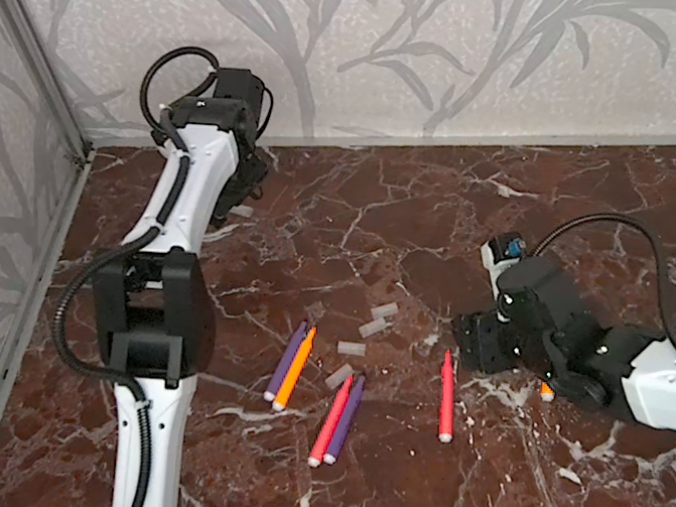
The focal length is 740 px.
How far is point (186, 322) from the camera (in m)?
0.67
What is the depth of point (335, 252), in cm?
110.4
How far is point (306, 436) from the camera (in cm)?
91.9
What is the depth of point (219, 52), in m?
1.15
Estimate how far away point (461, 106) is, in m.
1.23
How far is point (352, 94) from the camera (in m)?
1.20
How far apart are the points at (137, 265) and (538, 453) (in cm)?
52.9
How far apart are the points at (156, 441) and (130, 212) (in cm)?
55.9
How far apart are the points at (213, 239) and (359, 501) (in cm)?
45.0
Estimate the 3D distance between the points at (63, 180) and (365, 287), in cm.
57.1
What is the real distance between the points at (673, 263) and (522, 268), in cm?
46.7
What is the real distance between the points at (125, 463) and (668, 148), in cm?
95.8
